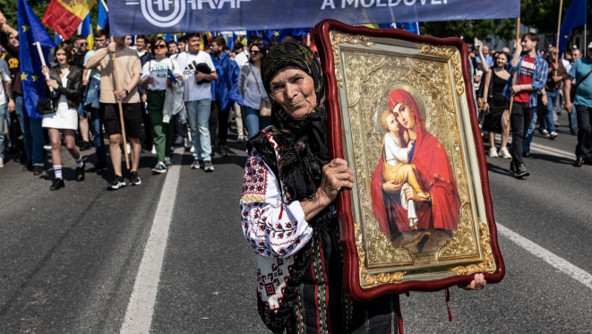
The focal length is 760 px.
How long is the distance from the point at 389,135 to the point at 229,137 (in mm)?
14608

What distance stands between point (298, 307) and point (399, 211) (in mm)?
498

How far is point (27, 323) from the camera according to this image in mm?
4833

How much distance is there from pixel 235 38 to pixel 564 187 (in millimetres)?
15788

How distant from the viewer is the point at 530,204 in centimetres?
851

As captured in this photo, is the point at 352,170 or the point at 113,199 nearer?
the point at 352,170

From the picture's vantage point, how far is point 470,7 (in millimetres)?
5919

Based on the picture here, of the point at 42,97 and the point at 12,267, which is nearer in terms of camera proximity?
the point at 12,267

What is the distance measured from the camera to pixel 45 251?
6720 millimetres

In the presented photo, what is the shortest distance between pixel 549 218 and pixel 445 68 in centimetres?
553

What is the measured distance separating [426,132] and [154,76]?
9367 mm

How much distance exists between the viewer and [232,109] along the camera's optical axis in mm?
17926

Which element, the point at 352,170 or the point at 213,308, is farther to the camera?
the point at 213,308

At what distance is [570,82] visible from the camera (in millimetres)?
12649

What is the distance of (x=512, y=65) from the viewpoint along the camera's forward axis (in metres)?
11.1

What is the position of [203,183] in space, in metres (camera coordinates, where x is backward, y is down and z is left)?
(-10.31, 0.22, 1.25)

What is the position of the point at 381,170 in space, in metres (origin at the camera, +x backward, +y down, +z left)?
(-2.50, 0.01, -0.28)

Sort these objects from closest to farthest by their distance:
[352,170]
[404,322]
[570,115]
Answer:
1. [352,170]
2. [404,322]
3. [570,115]

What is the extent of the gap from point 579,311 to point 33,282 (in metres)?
3.89

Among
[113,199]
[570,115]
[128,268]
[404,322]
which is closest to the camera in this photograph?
[404,322]

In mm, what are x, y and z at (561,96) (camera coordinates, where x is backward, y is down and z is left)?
(-21509, -2020, -7596)

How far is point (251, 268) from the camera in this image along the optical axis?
6.00 m

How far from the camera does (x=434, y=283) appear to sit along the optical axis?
2482 millimetres
